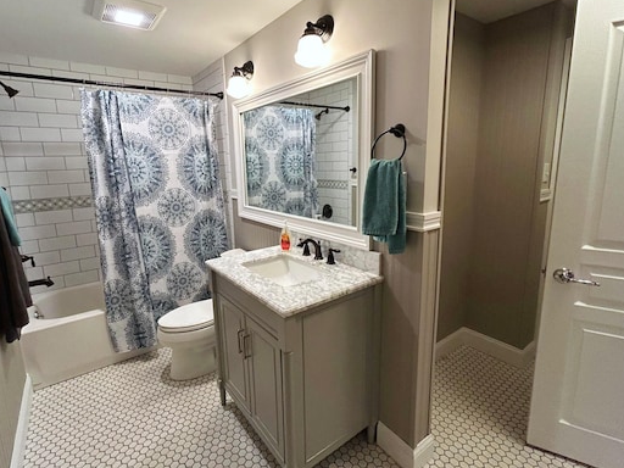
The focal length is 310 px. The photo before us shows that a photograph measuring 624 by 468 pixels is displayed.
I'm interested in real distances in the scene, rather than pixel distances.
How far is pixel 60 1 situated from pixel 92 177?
102cm

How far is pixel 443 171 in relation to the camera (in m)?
1.34

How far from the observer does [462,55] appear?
6.39 ft

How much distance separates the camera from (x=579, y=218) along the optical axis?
4.52 feet

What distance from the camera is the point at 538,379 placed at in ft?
5.24

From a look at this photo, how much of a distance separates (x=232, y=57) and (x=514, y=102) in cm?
199

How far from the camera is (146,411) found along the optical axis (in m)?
1.88

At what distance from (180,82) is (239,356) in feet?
8.76

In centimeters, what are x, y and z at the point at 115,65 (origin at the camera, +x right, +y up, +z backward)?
(-173, 148, -253)

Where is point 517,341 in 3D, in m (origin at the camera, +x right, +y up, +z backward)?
(1.39, -0.72, -2.29)

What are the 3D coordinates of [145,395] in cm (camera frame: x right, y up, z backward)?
(-108, -103, -201)

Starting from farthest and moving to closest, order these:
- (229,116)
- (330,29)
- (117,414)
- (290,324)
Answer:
1. (229,116)
2. (117,414)
3. (330,29)
4. (290,324)

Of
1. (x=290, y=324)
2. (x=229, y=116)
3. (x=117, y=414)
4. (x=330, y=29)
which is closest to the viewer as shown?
(x=290, y=324)

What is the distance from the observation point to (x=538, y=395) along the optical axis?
1608mm

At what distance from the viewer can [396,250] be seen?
1338 millimetres

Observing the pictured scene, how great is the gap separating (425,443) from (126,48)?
3099 mm

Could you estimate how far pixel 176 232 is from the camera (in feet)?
8.02

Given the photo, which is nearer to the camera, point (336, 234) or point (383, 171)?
point (383, 171)

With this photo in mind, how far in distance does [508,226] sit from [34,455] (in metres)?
3.04

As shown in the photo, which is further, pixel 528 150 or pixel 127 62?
pixel 127 62

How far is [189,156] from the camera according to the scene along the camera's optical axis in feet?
7.86

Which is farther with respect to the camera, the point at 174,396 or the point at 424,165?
the point at 174,396

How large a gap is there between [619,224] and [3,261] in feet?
8.94
